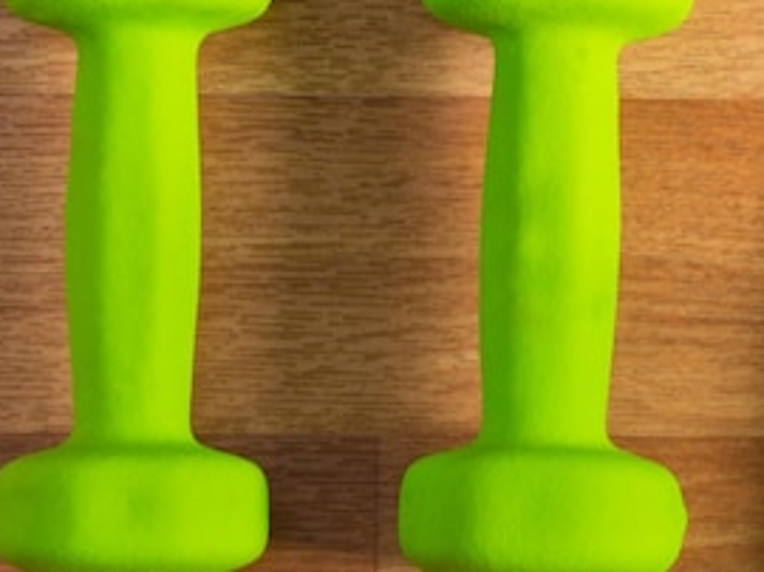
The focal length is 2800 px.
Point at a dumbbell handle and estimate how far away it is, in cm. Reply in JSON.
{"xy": [550, 239], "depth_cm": 62.7}
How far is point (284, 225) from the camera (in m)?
0.68
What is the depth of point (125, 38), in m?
0.64
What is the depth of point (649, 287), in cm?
67.9
